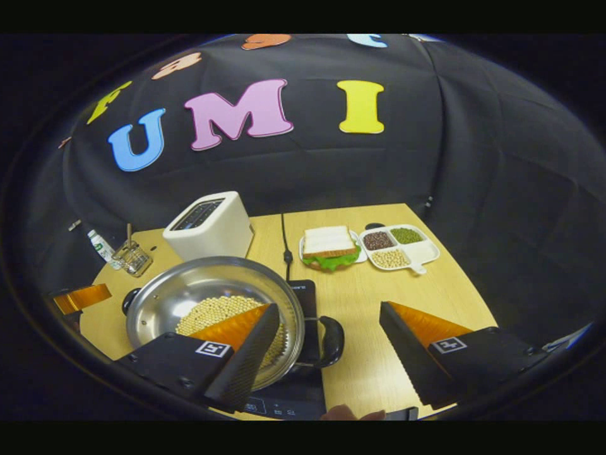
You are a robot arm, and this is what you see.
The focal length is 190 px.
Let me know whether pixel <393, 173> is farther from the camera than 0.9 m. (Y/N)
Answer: N
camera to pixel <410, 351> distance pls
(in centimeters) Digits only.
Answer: 6.6
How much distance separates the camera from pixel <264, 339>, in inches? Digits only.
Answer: 4.0
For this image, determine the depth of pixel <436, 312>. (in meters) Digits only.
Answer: 0.222
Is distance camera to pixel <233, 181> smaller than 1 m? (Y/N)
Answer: Y
